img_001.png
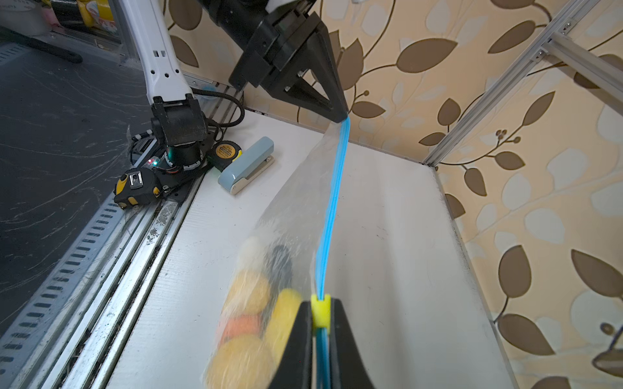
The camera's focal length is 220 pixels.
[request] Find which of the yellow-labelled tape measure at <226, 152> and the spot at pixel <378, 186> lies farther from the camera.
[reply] spot at pixel <378, 186>
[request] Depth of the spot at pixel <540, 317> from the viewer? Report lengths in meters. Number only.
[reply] 0.456
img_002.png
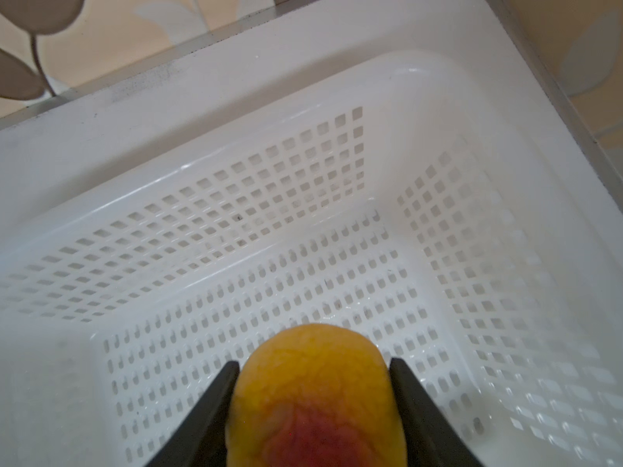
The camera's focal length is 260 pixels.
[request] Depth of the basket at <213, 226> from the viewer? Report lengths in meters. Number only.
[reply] 0.182
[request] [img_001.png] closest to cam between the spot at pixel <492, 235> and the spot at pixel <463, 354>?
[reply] spot at pixel <463, 354>
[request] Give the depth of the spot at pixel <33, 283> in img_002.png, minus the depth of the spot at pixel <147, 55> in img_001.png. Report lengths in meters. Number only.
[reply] -0.191
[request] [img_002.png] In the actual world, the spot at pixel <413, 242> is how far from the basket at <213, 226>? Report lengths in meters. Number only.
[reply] 0.150
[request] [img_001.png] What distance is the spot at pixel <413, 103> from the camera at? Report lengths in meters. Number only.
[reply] 0.709
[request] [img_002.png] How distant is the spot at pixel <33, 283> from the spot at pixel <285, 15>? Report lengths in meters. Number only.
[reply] 0.313
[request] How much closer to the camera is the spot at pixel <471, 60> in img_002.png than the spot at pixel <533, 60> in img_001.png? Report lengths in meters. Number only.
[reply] 0.336
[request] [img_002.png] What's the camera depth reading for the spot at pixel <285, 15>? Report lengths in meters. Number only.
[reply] 0.282
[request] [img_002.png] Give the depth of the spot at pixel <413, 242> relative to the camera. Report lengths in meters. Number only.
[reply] 0.206
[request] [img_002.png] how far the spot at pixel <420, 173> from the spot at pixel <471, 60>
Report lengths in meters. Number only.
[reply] 0.152
